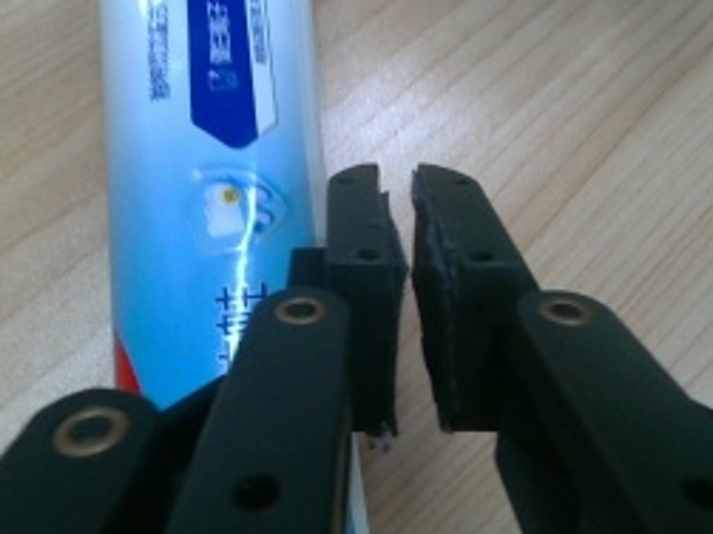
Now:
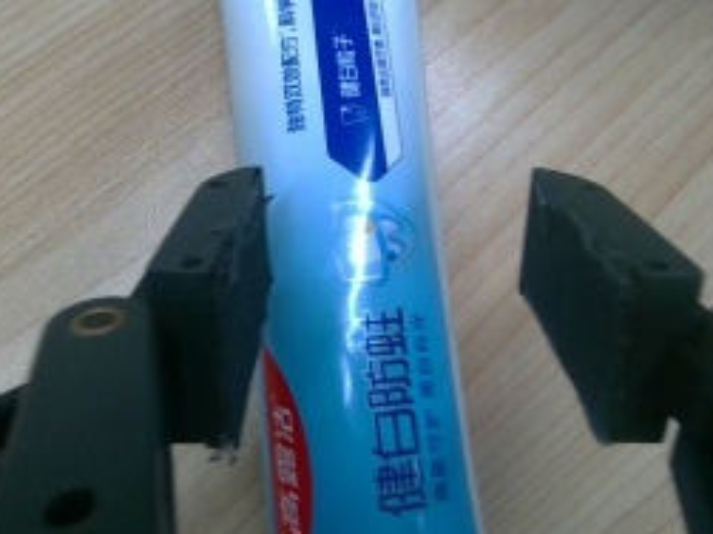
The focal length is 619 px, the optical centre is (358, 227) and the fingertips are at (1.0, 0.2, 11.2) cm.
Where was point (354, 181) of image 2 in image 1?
[219, 148]
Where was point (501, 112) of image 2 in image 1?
[406, 96]
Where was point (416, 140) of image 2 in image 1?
[294, 108]
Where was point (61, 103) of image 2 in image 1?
out of view
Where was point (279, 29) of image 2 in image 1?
out of view
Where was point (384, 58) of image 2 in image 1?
[261, 25]
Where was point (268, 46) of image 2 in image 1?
[136, 15]
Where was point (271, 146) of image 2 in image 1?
[133, 114]
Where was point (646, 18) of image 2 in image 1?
[552, 7]
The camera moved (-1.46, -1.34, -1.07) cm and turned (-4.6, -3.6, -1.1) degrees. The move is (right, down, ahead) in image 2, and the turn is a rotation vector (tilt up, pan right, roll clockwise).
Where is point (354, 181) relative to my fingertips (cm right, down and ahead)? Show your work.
Same point in image 1: (219, 148)
Lens distortion: small
With the camera's turn undone = (219, 148) rotated by (4.6, 3.6, 1.1) degrees = (260, 96)
Shift in x = 260 − 354 = -94 px
Pixels from centre = 260 − 358 = -98 px
Depth = (focal length × move right − pixels from centre × move ahead) / shift = (619 × (-1.46) − (-98) × (-1.07)) / (-94) = (-903.74 − 104.86) / (-94) = -1008.6 / (-94) = 10.7 cm
Right of the camera = (x − centre x) × depth / focal length = (354 − 358) × 10.7 / 619 = -0.1 cm
Down from the camera = (y − centre y) × depth / focal length = (181 − 227) × 10.7 / 619 = -0.8 cm
Offset = (right, down, depth) − fingertips = (-0.1, -0.8, 10.7) − (1.0, 0.2, 11.2) = (-1.1, -1.0, -0.5) cm
Between the fingers? maybe
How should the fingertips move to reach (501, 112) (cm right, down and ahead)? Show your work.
Same point in image 1: (406, 96)
Lens distortion: small
With the camera's turn undone = (406, 96) rotated by (4.6, 3.6, 1.1) degrees = (450, 43)
Shift in y = 43 − 112 = -69 px
Pixels from centre = 43 − 227 = -184 px
Depth = (focal length × move down − pixels from centre × move ahead) / shift = (619 × (-1.34) − (-184) × (-1.07)) / (-69) = (-829.46 − 196.88) / (-69) = -1026.34 / (-69) = 14.9 cm
Right of the camera = (x − centre x) × depth / focal length = (501 − 358) × 14.9 / 619 = 3.4 cm
Down from the camera = (y − centre y) × depth / focal length = (112 − 227) × 14.9 / 619 = -2.8 cm
Offset = (right, down, depth) − fingertips = (3.4, -2.8, 14.9) − (1.0, 0.2, 11.2) = (2.4, -3.0, 3.7) cm
Between the fingers? no
